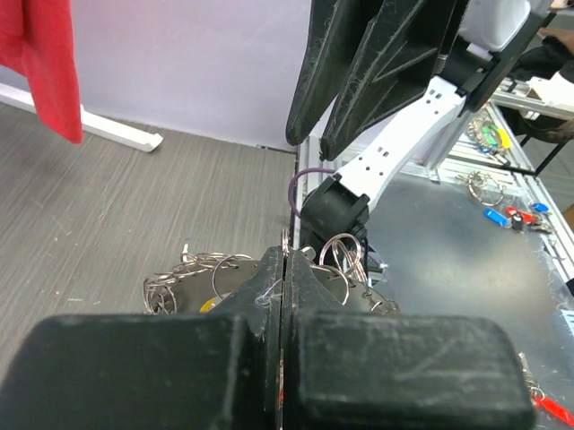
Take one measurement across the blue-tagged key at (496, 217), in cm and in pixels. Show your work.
True size ≈ 5.2 cm
Endpoints: (485, 210), (508, 225)
Size in the image = √((508 − 485)² + (225 − 210)²) = 27 px
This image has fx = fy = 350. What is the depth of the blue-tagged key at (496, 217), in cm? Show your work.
Distance from the camera = focal length × true size ÷ size in the image = 350 × 5.2 ÷ 27 = 67.4 cm
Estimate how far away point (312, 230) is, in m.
0.469
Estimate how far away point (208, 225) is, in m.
0.560
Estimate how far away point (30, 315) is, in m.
0.417
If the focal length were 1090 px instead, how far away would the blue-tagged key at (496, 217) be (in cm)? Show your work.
Distance from the camera = focal length × true size ÷ size in the image = 1090 × 5.2 ÷ 27 = 209.9 cm
